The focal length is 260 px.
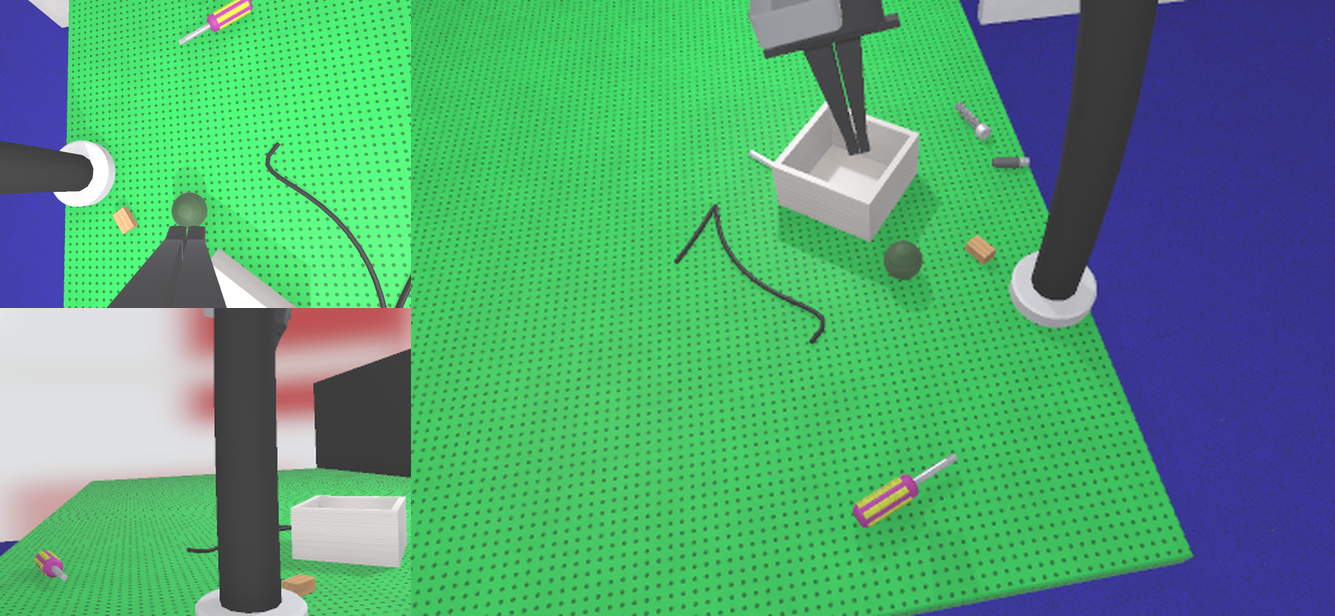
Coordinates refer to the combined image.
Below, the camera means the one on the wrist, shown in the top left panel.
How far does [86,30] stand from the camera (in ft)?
1.30

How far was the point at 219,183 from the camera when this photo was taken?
0.33m

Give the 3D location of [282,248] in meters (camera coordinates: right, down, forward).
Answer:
(0.090, 0.111, 0.300)

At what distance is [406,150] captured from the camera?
28.8 centimetres

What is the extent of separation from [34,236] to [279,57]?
1.42m

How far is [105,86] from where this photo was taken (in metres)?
0.38

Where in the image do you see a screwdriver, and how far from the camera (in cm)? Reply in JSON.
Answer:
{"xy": [222, 18], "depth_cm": 33.0}

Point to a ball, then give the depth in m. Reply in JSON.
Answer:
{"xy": [188, 210], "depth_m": 0.285}

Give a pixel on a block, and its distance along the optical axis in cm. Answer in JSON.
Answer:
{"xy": [124, 220], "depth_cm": 32.9}

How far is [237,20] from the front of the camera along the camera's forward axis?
1.115 feet

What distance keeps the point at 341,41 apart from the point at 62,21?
4.837ft

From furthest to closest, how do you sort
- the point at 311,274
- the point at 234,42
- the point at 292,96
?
the point at 234,42 → the point at 292,96 → the point at 311,274

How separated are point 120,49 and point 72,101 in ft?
0.34

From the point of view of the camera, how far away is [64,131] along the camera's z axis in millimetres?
1301

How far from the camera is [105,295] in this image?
0.34 metres

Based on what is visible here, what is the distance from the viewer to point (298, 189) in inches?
11.81

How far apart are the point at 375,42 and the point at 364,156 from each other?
0.14 m

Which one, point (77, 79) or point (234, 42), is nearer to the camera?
point (234, 42)

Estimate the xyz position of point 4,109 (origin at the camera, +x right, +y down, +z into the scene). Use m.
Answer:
(-1.095, -0.243, 1.396)

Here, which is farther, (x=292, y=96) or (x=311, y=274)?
(x=292, y=96)
